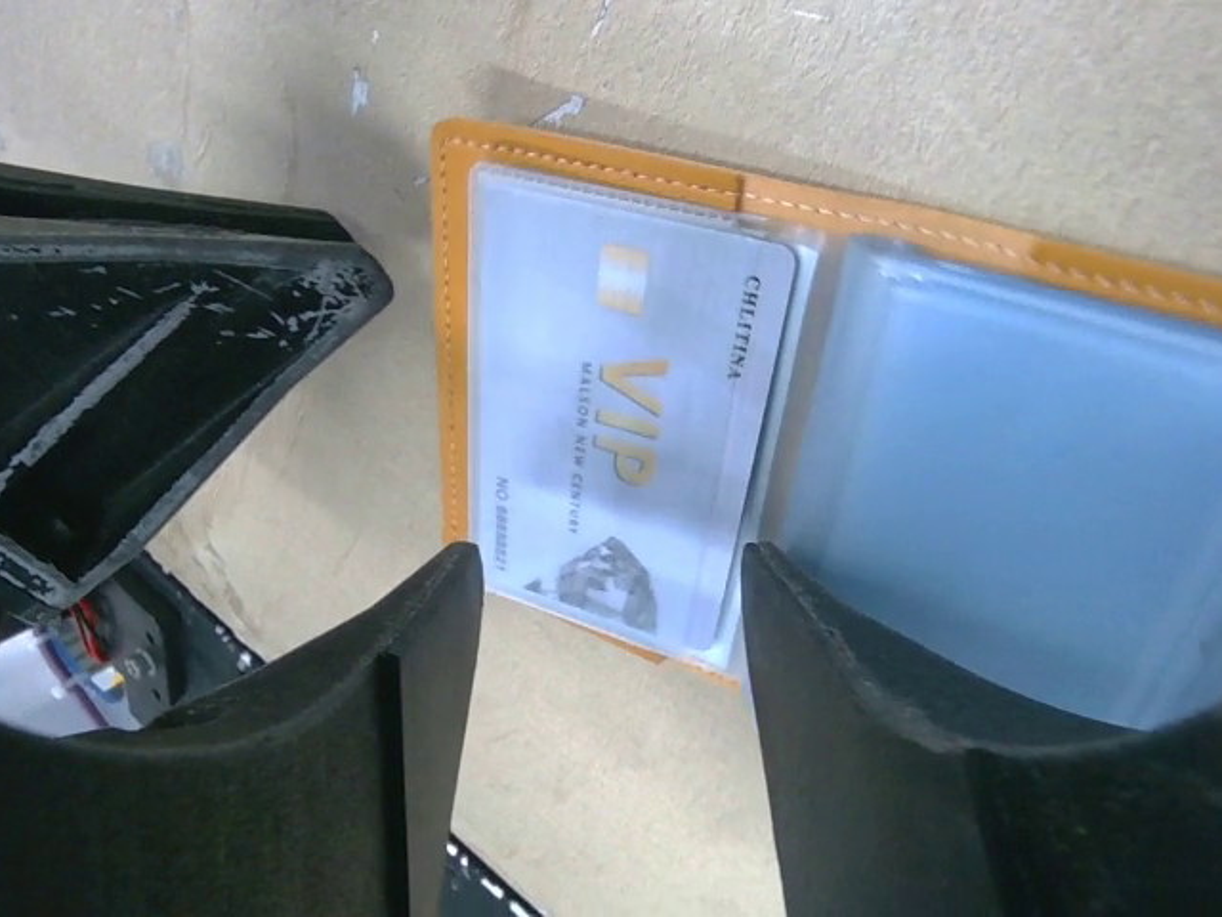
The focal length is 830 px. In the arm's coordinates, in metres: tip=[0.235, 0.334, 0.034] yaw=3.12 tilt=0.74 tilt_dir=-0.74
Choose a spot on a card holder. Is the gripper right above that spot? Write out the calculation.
Card holder: at (1072, 449)
Spot straight below the gripper: (651, 526)
Gap right in the image ~ 0.066 m
Gap up in the image ~ 0.033 m
Image right, in the arm's axes = (cos(yaw), sin(yaw)) = (cos(3.12), sin(3.12)) = (-1.000, 0.022)
Image up, in the arm's axes = (-sin(yaw), cos(yaw)) = (-0.022, -1.000)
Move = gap right * image right + gap up * image up = 0.066 * (-1.000, 0.022) + 0.033 * (-0.022, -1.000) = (-0.067, -0.032) m
Target = tip + move = (0.235, 0.334) + (-0.067, -0.032) = (0.168, 0.302) m
Length of the move = sqrt((-0.067)**2 + (-0.032)**2) = 0.074 m
Lined up (within 0.02 m)? 0.074 >= 0.02, so no
